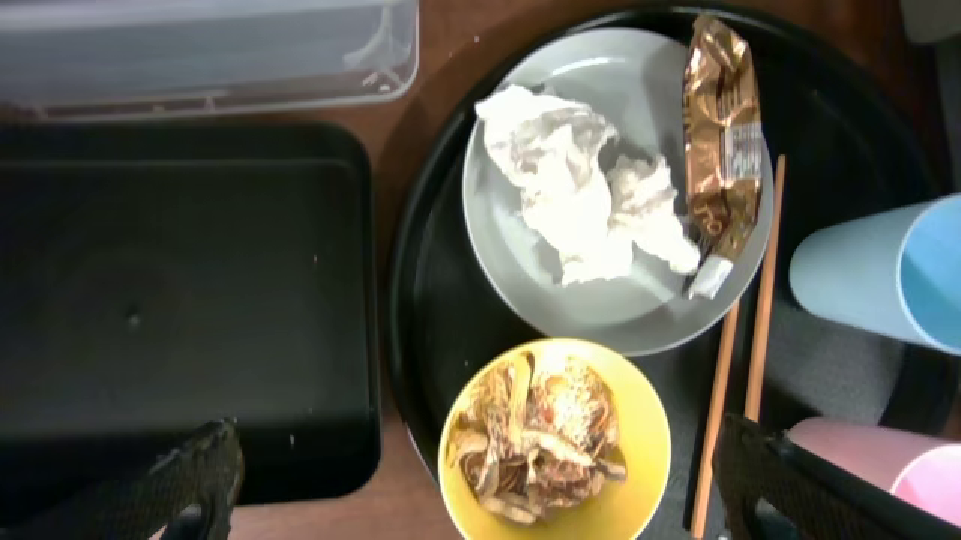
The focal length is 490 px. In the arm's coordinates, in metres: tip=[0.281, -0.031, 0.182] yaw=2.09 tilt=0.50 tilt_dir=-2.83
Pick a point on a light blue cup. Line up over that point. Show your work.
Light blue cup: at (876, 267)
Where the gripper would land: (442, 340)
Error right in the picture ≈ 0.212 m
Error up in the picture ≈ 0.043 m
Picture right, in the arm's axes = (cos(yaw), sin(yaw)) = (cos(2.09), sin(2.09)) = (-0.496, 0.868)
Picture up, in the arm's axes = (-sin(yaw), cos(yaw)) = (-0.868, -0.496)
Move = error right × picture right + error up × picture up = 0.212 × (-0.496, 0.868) + 0.043 × (-0.868, -0.496) = (-0.142, 0.163) m
Target = tip + move = (0.281, -0.031) + (-0.142, 0.163) = (0.139, 0.132) m
Distance to move = √((-0.142)² + 0.163²) = 0.216 m
Lined up before the move (within 0.02 m)? 0.216 ≥ 0.02, so no
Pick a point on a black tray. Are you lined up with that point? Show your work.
Black tray: at (846, 374)
Where the gripper would land: (442, 340)
Error right in the picture ≈ 0.268 m
Error up in the picture ≈ -0.023 m
Picture right, in the arm's axes = (cos(yaw), sin(yaw)) = (cos(2.09), sin(2.09)) = (-0.496, 0.868)
Picture up, in the arm's axes = (-sin(yaw), cos(yaw)) = (-0.868, -0.496)
Move = error right × picture right + error up × picture up = 0.268 × (-0.496, 0.868) + (-0.023) × (-0.868, -0.496) = (-0.113, 0.244) m
Target = tip + move = (0.281, -0.031) + (-0.113, 0.244) = (0.168, 0.213) m
Distance to move = √((-0.113)² + 0.244²) = 0.269 m
Lined up (within 0.02 m)? 0.269 ≥ 0.02, so no
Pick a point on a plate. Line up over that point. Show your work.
Plate: at (611, 68)
Where the gripper would land: (442, 340)
Error right in the picture ≈ 0.098 m
Error up in the picture ≈ 0.164 m
Picture right, in the arm's axes = (cos(yaw), sin(yaw)) = (cos(2.09), sin(2.09)) = (-0.496, 0.868)
Picture up, in the arm's axes = (-sin(yaw), cos(yaw)) = (-0.868, -0.496)
Move = error right × picture right + error up × picture up = 0.098 × (-0.496, 0.868) + 0.164 × (-0.868, -0.496) = (-0.191, 0.004) m
Target = tip + move = (0.281, -0.031) + (-0.191, 0.004) = (0.090, -0.027) m
Distance to move = √((-0.191)² + 0.004²) = 0.191 m
Lined up before the move (within 0.02 m)? 0.191 ≥ 0.02, so no
